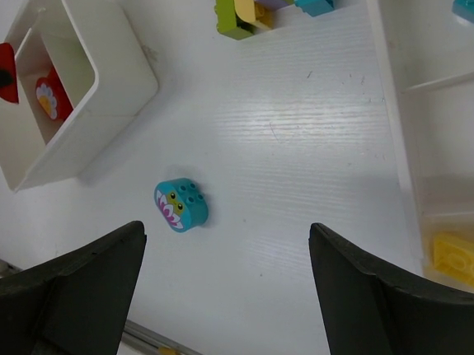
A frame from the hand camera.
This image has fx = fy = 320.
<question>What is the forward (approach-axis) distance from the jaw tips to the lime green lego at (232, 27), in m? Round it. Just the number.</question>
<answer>0.21</answer>
